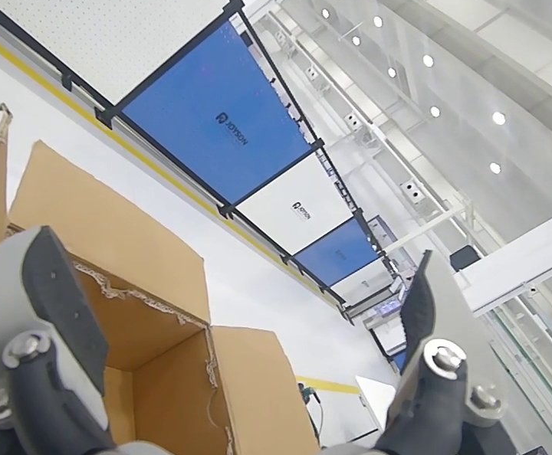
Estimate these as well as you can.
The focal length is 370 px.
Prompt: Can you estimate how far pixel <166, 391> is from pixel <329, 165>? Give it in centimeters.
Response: My estimate is 347.2 cm.

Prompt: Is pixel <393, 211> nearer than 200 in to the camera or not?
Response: no

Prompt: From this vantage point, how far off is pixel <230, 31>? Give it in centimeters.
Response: Looks like 239.8 cm.

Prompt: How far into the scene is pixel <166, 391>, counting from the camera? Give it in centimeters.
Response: 50.4 cm from the camera.

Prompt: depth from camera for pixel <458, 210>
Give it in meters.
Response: The depth is 8.769 m.

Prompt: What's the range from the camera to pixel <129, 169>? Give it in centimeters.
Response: It's roughly 240.2 cm from the lens.

